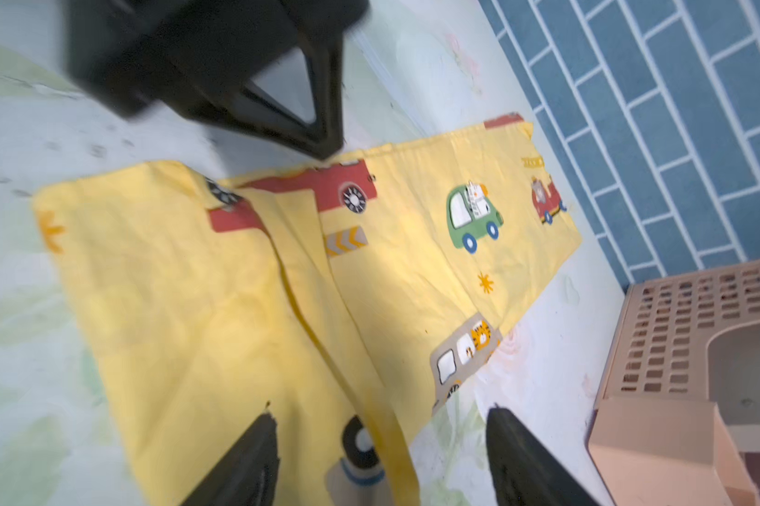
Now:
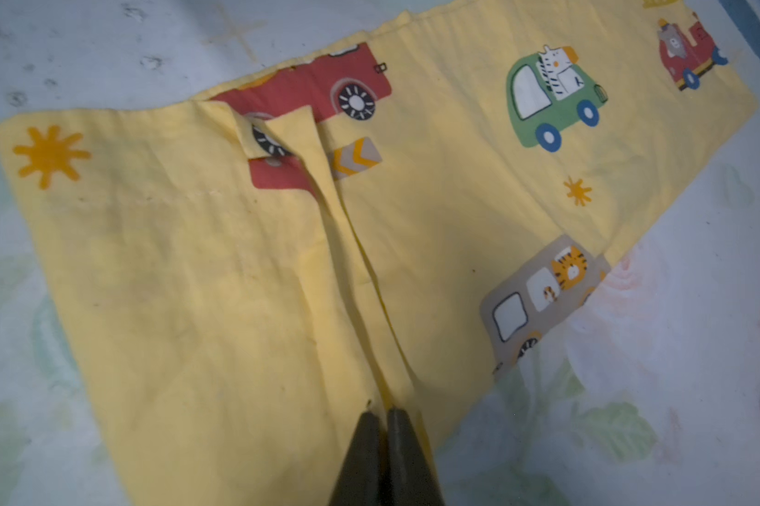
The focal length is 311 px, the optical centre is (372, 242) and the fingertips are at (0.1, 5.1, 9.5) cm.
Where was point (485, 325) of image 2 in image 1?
[432, 371]
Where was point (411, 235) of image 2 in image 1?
[385, 302]
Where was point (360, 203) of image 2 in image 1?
[353, 274]
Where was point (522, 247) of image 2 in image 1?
[454, 318]
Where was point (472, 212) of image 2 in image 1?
[422, 290]
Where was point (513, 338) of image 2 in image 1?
[446, 382]
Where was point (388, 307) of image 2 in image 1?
[372, 353]
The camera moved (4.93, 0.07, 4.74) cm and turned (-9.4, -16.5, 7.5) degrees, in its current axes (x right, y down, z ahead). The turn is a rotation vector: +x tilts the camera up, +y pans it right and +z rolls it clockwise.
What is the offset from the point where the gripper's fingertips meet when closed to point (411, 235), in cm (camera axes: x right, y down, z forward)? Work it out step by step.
Same point in image 1: (385, 302)
Lens distortion: small
With the camera's turn undone = (385, 302) rotated by (9.4, 16.5, -7.5) degrees = (482, 244)
Shift in x = 482 - 411 = 71 px
Pixels from centre = 482 - 372 = 110 px
Depth = (focal length * move right - pixels from centre * move ahead) / shift = (311 * 4.93 - 110 * 4.74) / 71 = (1533.23 - 521.4) / 71 = 1011.83 / 71 = 14.3 cm
Right of the camera = (x - centre x) * depth / focal length = (411 - 372) * 14.3 / 311 = 1.8 cm
Down from the camera = (y - centre y) * depth / focal length = (235 - 242) * 14.3 / 311 = -0.3 cm
Offset = (right, down, depth) - fingertips = (1.8, -0.3, 14.3) - (0.1, 5.1, 9.5) = (1.7, -5.4, 4.8) cm
If I closed now, would that point be between the fingertips? no
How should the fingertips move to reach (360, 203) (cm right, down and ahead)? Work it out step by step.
Same point in image 1: (353, 274)
Lens distortion: small
With the camera's turn undone = (353, 274) rotated by (9.4, 16.5, -7.5) degrees = (445, 219)
Shift in x = 445 - 360 = 85 px
Pixels from centre = 445 - 372 = 73 px
Depth = (focal length * move right - pixels from centre * move ahead) / shift = (311 * 4.93 - 73 * 4.74) / 85 = (1533.23 - 346.02) / 85 = 1187.21 / 85 = 14.0 cm
Right of the camera ~ -0.6 cm
Down from the camera ~ -1.6 cm
Offset = (right, down, depth) - fingertips = (-0.6, -1.6, 14.0) - (0.1, 5.1, 9.5) = (-0.7, -6.7, 4.5) cm
If I closed now, would that point be between the fingertips? no
